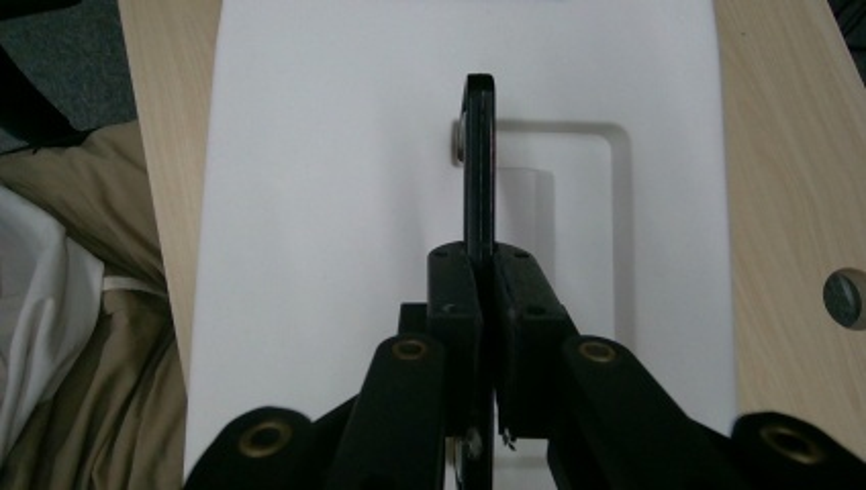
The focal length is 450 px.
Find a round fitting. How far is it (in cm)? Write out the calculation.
Pixel: (848, 297)
Endpoints: (844, 268), (844, 325)
Size in the image = 325 − 268 = 57 px
Actual size ≈ 4.6 cm
Depth = focal length × actual size ÷ size in the image = 450 × 4.6 ÷ 57 = 36.3 cm
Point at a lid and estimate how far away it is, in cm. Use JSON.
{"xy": [329, 184], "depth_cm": 14.5}
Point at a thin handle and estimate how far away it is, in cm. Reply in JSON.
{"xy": [480, 154], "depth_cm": 9.3}
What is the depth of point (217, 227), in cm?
14.7
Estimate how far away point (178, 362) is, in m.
0.411
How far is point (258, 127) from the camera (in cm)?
14.9
